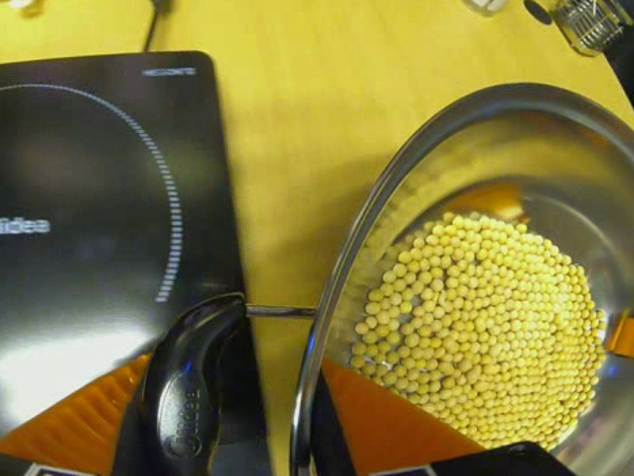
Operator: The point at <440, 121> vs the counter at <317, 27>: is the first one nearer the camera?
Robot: yes
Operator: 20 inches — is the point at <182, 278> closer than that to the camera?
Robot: yes
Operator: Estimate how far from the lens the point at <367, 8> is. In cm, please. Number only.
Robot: 38.3
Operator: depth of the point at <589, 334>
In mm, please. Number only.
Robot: 247
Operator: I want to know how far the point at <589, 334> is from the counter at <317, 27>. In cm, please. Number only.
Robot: 36.4
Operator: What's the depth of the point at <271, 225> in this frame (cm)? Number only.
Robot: 29.8
